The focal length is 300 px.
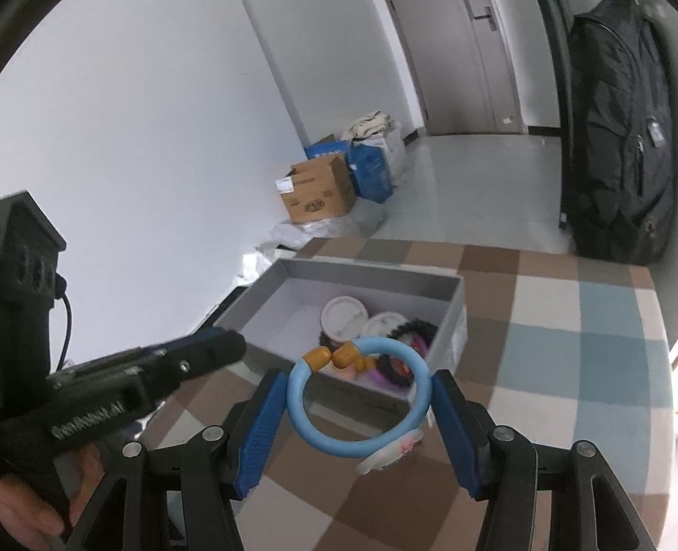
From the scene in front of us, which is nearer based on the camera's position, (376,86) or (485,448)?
(485,448)

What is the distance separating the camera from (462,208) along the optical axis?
47.01 inches

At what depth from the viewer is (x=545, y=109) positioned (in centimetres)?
157.4

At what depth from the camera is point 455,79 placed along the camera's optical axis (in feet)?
6.08

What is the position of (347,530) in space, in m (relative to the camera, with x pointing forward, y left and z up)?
(0.129, -0.002, -0.152)

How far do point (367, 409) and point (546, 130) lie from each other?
2.50m

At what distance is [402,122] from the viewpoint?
213.9 centimetres

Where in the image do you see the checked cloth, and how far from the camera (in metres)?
[567,348], 0.168 metres

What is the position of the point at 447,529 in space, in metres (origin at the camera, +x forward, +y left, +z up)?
(0.111, -0.058, -0.141)

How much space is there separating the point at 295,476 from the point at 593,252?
51.5cm

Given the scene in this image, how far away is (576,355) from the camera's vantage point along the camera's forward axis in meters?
0.16

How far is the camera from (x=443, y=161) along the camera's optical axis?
171.7 centimetres

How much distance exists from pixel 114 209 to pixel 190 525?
103.6 centimetres

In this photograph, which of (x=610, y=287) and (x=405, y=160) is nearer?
(x=610, y=287)

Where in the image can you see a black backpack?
(621, 156)

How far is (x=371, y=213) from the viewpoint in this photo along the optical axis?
1.23 meters

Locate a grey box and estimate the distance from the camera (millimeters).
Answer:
[275, 290], 290 millimeters

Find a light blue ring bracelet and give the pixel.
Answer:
(299, 413)

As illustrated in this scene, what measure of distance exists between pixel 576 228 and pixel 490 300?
0.35 m

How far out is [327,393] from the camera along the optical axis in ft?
0.60

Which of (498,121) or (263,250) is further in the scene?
(498,121)
